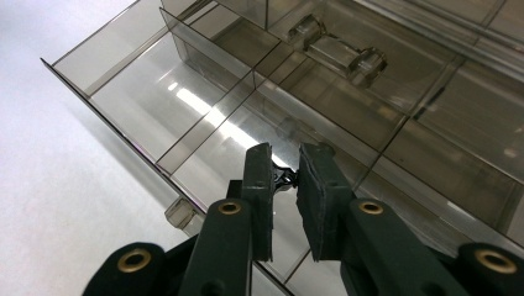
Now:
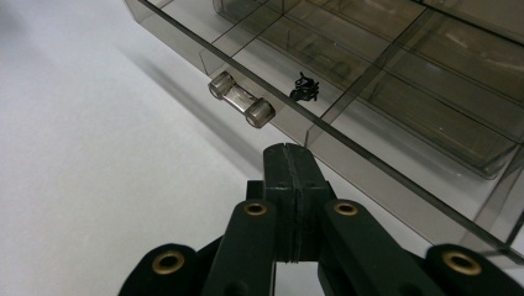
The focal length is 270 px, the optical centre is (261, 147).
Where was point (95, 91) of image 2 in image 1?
[44, 172]
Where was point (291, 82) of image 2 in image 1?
hidden
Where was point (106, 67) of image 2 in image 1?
[57, 137]
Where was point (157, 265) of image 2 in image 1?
on the gripper
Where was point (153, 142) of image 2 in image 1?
[112, 242]
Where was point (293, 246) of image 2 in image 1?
on the gripper
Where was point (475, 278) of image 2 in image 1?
on the gripper
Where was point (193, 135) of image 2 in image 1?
[157, 230]
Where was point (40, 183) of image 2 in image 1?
out of view
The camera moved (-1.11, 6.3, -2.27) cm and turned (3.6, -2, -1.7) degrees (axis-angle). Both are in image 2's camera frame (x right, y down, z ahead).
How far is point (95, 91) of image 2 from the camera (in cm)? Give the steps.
In image 1: (44, 172)
Lens distortion: small
Corrected for the turn = (44, 172) rotated by (-3.6, 2, 1.7) degrees = (57, 182)
Shift in y = 182 − 91 = 91 px
Pixels from centre = 182 − 147 = 35 px
Depth = (focal length × move down − pixels from centre × move ahead) ÷ shift = (270 × 6.3 − 35 × (-2.27)) ÷ 91 = (1701 − (-79.45)) ÷ 91 = 1780.45 ÷ 91 = 19.6 cm
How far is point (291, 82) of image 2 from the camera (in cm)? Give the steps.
In image 1: hidden, so can't triangulate
Estimated depth ≈ 19.3 cm
